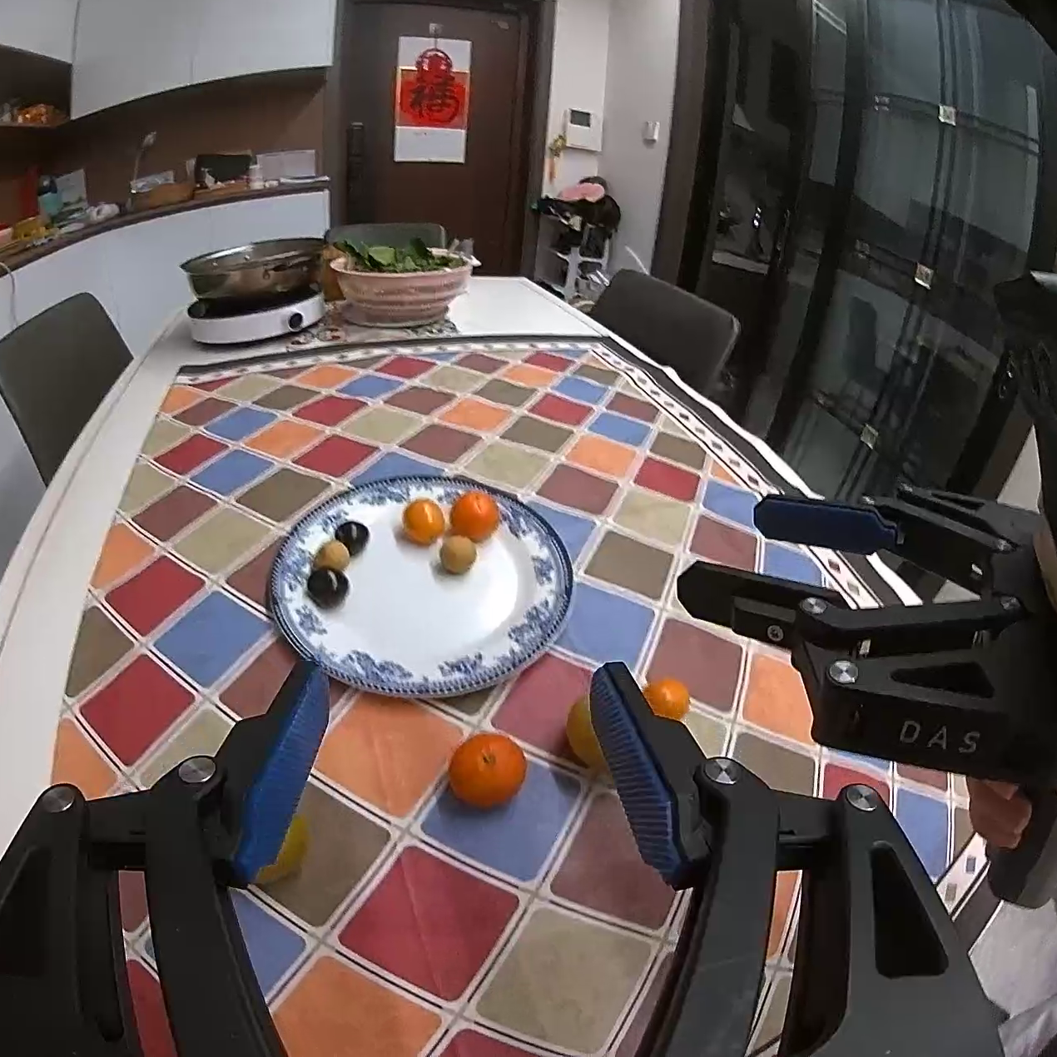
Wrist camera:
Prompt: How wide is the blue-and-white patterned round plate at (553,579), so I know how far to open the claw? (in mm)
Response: Around 214 millimeters, I'd say.

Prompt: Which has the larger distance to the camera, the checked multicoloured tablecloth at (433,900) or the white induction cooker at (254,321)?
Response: The white induction cooker is the more distant one.

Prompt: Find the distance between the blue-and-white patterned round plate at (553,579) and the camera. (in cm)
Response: Depth: 36.2 centimeters.

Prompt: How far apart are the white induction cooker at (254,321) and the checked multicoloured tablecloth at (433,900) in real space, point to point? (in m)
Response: Just about 0.782 meters.

